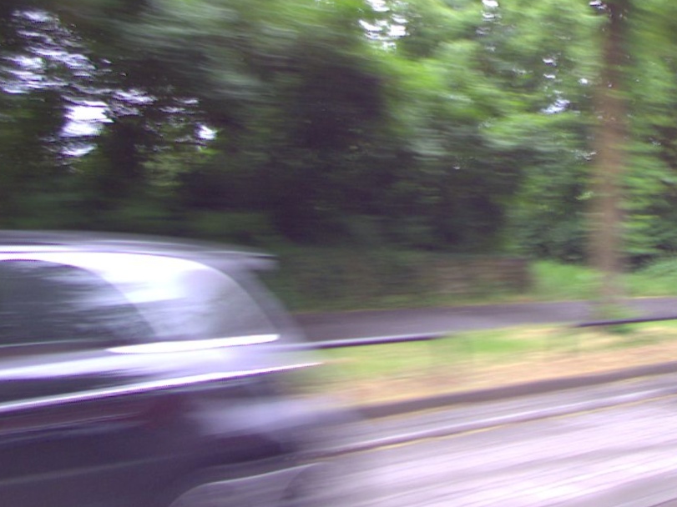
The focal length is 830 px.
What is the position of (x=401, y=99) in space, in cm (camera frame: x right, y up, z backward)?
(129, 297, -1649)

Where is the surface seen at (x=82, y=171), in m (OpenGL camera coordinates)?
(-4.03, 1.27, -13.79)

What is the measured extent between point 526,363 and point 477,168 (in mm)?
7527

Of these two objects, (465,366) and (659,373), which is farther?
(659,373)

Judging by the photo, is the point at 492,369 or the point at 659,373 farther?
the point at 659,373

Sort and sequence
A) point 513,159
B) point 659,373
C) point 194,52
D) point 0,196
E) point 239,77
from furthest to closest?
point 513,159 → point 239,77 → point 0,196 → point 194,52 → point 659,373

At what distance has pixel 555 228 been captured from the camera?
22.9 m

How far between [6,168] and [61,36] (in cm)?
194

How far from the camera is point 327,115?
45.1ft

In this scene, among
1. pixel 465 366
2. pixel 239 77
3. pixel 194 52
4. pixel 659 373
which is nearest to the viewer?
pixel 465 366

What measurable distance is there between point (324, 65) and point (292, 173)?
1.75 metres

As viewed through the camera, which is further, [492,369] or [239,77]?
[239,77]

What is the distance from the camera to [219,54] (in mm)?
12027

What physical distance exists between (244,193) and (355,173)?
1884 millimetres

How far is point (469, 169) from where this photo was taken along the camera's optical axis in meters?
16.3

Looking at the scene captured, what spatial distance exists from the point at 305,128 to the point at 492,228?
15.6 ft

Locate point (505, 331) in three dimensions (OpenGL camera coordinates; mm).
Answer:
(2055, -923, -10033)

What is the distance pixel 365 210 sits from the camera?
15.2 meters

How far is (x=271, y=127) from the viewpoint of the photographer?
1501cm

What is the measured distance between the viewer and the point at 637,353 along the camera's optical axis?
8.86m

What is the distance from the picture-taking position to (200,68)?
458 inches

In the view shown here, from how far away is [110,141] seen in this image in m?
13.1

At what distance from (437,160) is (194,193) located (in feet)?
14.9
